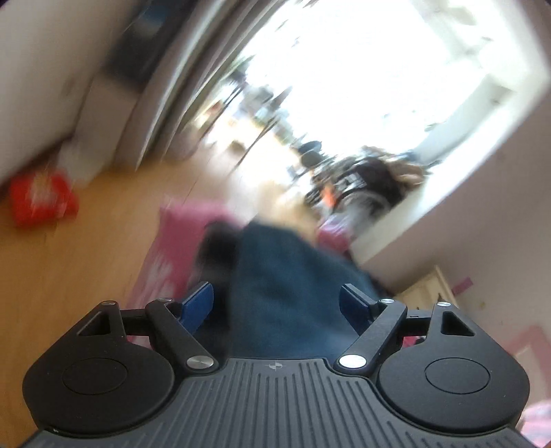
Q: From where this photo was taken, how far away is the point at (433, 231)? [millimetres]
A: 1563 millimetres or so.
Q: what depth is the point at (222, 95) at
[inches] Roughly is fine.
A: Depth: 64 inches.
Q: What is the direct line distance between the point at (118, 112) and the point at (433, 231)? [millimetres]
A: That's roughly 1919 millimetres.
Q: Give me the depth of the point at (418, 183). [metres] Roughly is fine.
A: I'd estimate 1.68 metres.
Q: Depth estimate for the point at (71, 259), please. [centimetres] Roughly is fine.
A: Its depth is about 60 centimetres.
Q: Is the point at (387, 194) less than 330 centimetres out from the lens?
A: Yes.
